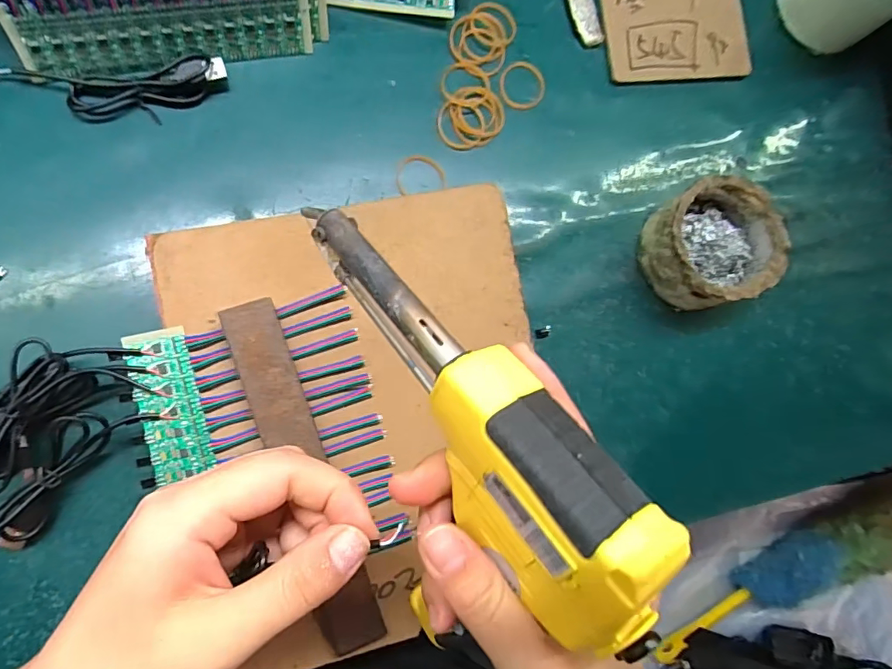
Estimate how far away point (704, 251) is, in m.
0.314
